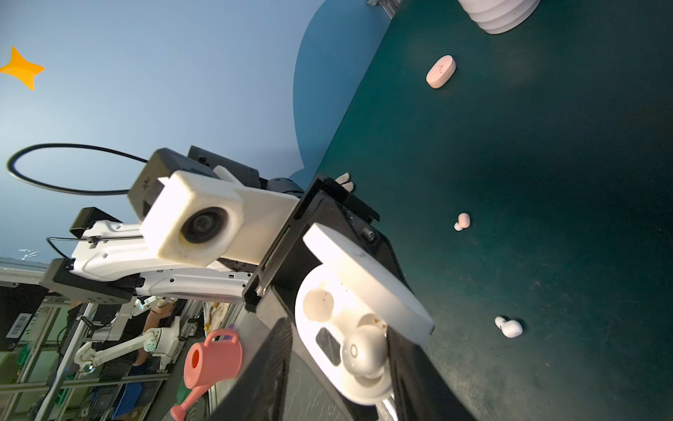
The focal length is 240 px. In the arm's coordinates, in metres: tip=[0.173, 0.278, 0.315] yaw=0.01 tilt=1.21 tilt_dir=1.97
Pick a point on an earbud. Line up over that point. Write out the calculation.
Earbud: pixel (365, 347)
Spot straight below the gripper: (349, 328)
Error right in the picture ≈ 0.009 m
Error up in the picture ≈ -0.006 m
Picture right, in the arm's axes = (cos(yaw), sin(yaw)) = (cos(0.01), sin(0.01)) = (1.000, 0.010)
Picture up, in the arm's axes = (-sin(yaw), cos(yaw)) = (-0.010, 1.000)
Move = error right * picture right + error up * picture up = 0.009 * (1.000, 0.010) + (-0.006) * (-0.010, 1.000) = (0.009, -0.006) m
Goal = tip + move = (0.173, 0.278) + (0.009, -0.006) = (0.182, 0.272) m
Distance to move = sqrt(0.009^2 + (-0.006)^2) = 0.011 m
Lined up to begin with (within 0.02 m)? 0.011 < 0.02, so yes
